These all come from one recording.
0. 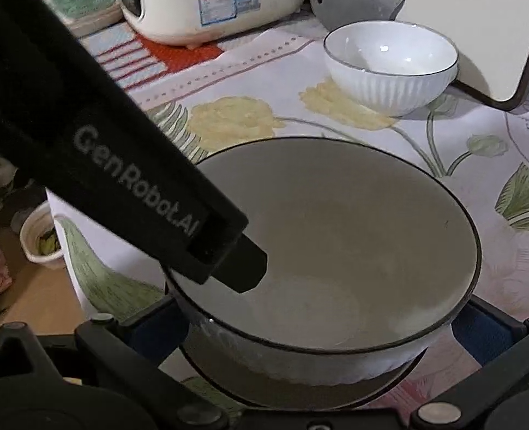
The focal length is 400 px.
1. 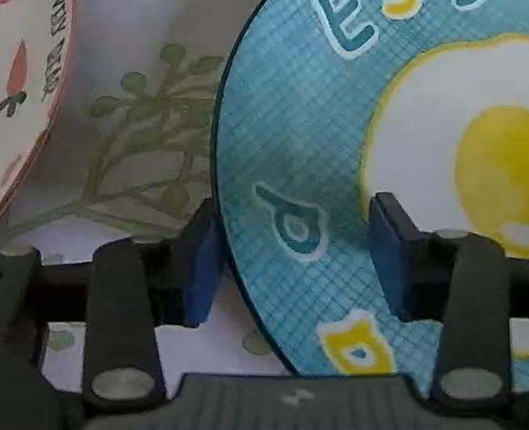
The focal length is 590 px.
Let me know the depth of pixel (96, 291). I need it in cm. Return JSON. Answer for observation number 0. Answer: {"answer_cm": 24.6}
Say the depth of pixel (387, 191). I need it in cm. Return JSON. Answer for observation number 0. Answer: {"answer_cm": 16.8}
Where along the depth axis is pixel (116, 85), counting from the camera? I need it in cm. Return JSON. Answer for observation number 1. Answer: {"answer_cm": 19.5}
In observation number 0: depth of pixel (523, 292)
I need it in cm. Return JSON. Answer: {"answer_cm": 21.0}
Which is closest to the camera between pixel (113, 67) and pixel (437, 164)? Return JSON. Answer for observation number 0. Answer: {"answer": "pixel (437, 164)"}
